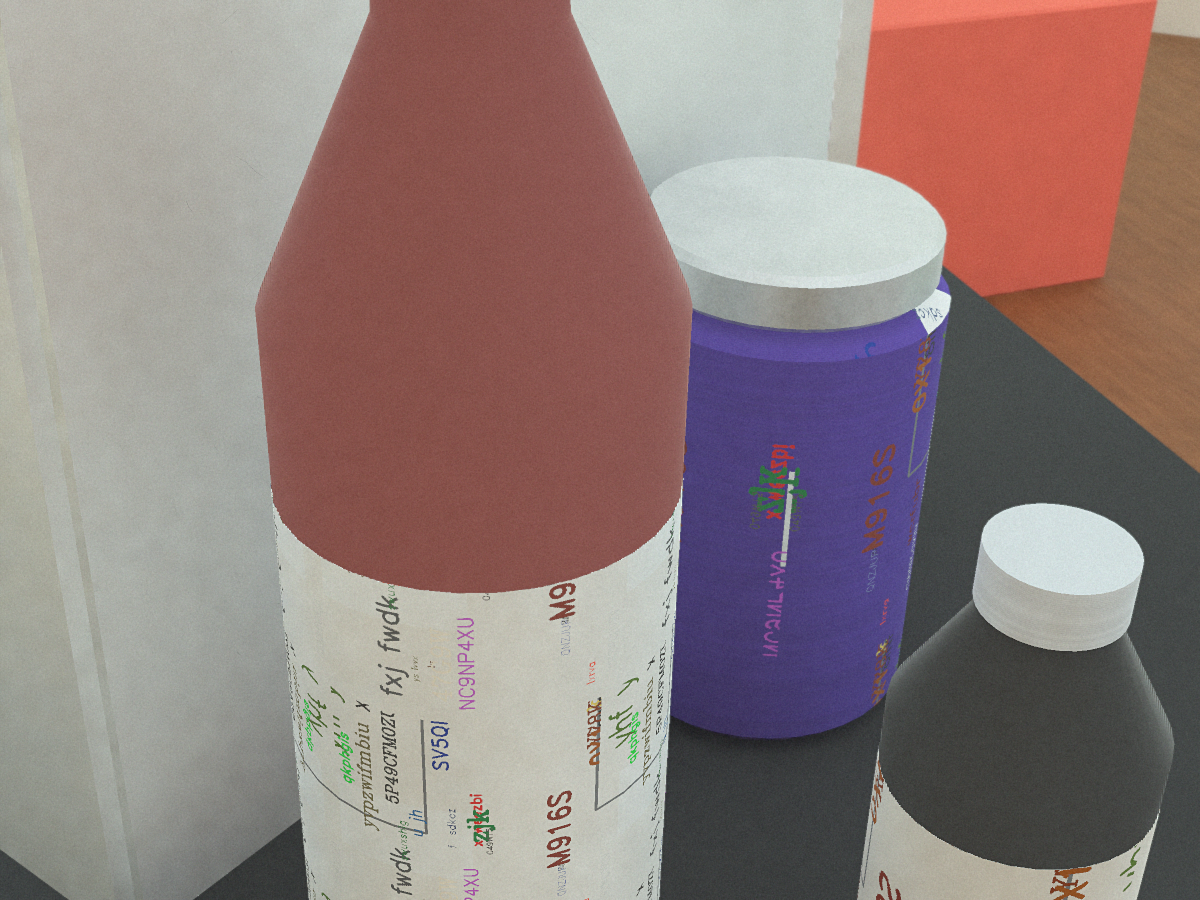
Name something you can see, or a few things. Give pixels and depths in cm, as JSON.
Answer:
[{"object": "jar", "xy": [800, 436], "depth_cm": 42.6}]

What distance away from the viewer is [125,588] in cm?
37.4

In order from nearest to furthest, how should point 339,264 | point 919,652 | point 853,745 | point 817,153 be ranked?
point 339,264 → point 919,652 → point 853,745 → point 817,153

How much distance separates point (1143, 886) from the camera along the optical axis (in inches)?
17.38

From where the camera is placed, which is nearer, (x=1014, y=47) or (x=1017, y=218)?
(x=1014, y=47)

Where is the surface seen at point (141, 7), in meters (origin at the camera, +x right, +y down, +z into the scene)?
(-0.086, -0.083, 0.325)

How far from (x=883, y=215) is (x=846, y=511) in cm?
7.6

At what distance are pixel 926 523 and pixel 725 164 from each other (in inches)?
6.69

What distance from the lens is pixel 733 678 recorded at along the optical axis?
18.41 inches

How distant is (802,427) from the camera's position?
424 mm

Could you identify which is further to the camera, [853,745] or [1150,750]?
[853,745]

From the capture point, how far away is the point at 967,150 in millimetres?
2196

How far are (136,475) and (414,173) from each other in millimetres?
129

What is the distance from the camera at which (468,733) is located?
30.6 cm

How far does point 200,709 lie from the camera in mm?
408

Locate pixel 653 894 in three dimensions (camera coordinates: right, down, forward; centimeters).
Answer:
(1.1, 9.3, 36.4)

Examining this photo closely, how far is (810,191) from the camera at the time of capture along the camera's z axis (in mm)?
452

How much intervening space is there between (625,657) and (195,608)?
0.415ft
